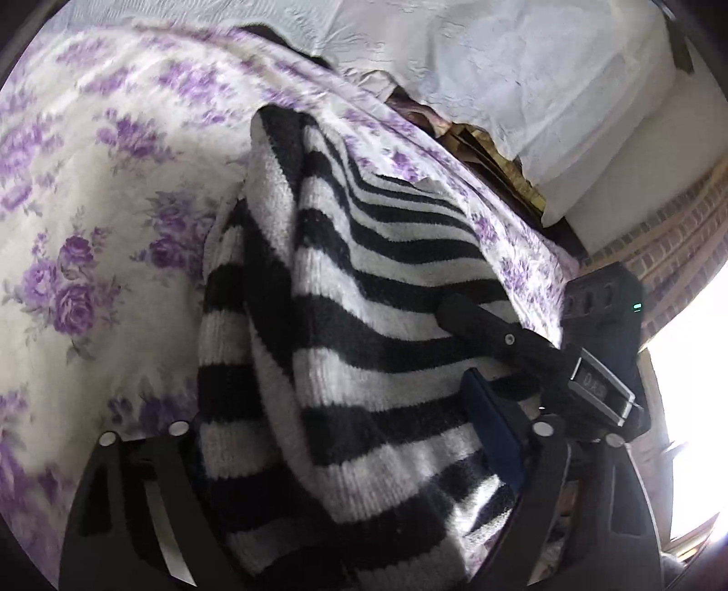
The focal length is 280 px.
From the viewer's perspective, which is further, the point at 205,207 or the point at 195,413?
the point at 205,207

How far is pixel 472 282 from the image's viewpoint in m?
0.15

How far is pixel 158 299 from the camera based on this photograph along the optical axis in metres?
0.09

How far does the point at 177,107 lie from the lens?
0.13 metres

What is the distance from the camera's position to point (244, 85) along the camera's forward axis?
7.42 inches

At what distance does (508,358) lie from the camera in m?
0.12

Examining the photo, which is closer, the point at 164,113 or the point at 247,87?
the point at 164,113

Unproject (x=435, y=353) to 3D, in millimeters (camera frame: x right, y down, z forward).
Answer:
(32, 24, 117)

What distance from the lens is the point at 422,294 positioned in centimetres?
13.4

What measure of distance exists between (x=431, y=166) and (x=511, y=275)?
20.5cm

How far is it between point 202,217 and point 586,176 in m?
1.00

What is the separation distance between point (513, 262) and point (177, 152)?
0.44 metres

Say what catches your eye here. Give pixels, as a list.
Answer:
- black-and-white striped knitted garment [364,291]
- bright window [696,364]
- brick wall [683,246]

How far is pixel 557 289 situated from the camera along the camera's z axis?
0.55 m

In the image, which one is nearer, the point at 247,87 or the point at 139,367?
the point at 139,367

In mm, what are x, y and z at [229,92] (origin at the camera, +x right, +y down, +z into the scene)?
(-114, -179, 174)

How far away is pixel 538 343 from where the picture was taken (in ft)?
0.37

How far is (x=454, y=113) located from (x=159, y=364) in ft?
1.84
